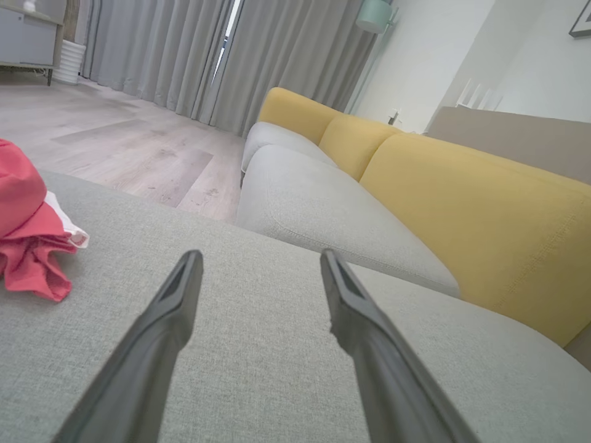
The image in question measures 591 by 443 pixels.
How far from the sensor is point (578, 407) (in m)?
0.398

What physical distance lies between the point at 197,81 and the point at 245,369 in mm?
3754

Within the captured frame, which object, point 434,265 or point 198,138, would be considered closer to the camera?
point 434,265

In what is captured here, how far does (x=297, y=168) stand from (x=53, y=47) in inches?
96.68

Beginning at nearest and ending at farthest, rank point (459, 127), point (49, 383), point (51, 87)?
point (49, 383), point (459, 127), point (51, 87)

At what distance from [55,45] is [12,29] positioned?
0.495 metres

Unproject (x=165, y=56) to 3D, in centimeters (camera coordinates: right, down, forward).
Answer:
(-144.2, -184.0, 323.8)

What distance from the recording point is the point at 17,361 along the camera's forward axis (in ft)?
0.521

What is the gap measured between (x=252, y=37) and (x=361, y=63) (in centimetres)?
126.8

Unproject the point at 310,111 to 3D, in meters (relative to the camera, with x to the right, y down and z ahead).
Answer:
(0.131, -0.994, 2.792)

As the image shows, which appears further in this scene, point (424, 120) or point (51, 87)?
point (51, 87)

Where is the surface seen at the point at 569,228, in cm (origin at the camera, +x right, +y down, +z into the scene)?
(60.7, 1.6, 71.5)

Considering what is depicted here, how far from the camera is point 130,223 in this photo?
343mm

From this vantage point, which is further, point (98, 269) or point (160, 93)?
point (160, 93)

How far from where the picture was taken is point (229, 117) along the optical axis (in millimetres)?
3585

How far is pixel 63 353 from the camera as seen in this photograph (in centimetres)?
17.5

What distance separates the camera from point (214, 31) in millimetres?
3233

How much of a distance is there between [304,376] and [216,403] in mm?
79

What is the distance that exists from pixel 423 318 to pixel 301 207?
0.414 meters

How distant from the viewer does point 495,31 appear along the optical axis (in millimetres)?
1771

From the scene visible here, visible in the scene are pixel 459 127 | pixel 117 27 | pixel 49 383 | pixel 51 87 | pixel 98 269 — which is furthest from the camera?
pixel 117 27

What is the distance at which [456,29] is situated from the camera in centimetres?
200.5

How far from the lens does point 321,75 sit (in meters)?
3.557
